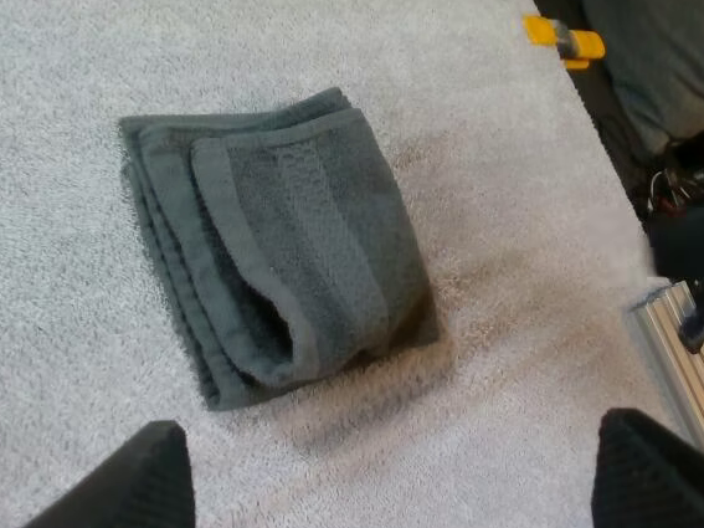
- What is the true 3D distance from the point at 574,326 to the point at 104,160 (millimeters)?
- ~329 mm
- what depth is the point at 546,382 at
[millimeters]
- ~484 mm
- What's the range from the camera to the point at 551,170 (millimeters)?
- ~582 mm
